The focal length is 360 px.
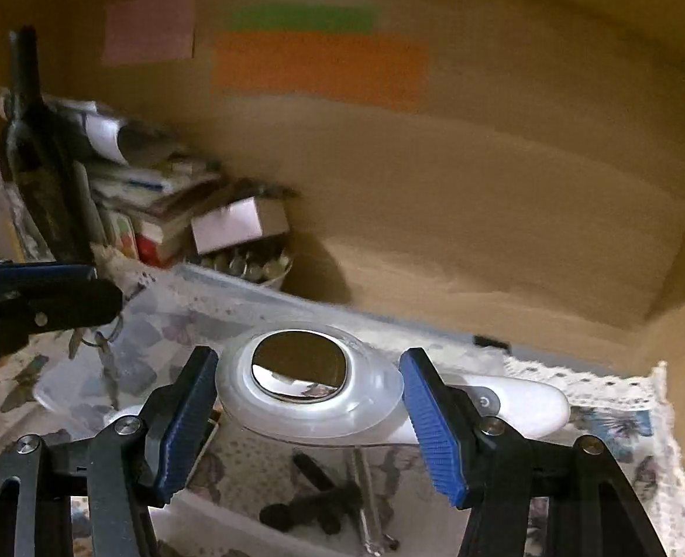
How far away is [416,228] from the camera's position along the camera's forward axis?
1.133 feet

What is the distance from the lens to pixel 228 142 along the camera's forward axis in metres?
0.348

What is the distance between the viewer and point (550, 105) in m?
0.250

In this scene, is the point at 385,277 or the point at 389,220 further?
the point at 385,277

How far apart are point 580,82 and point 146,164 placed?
0.410 meters

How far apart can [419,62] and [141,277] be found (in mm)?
326

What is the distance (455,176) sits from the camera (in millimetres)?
310

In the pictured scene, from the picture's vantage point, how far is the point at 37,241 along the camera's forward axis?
0.754ft

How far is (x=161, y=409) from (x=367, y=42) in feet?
1.016

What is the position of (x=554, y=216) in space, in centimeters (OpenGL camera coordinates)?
(20.4, 5.7, -29.9)

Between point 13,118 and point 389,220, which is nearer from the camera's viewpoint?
point 13,118

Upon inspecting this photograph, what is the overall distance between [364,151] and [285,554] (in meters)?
0.323

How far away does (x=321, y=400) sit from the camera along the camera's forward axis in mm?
106

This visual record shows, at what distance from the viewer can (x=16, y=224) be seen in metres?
0.217

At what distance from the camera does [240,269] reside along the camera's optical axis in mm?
319

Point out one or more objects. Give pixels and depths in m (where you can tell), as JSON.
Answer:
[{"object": "shiny metal disc", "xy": [299, 368], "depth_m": 0.112}, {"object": "metal screw", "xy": [334, 511], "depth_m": 0.192}, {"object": "butterfly-print cloth", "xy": [627, 441]}]

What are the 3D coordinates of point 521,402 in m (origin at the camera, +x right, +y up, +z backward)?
(0.071, -0.049, -0.124)

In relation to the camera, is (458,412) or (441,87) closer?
(458,412)
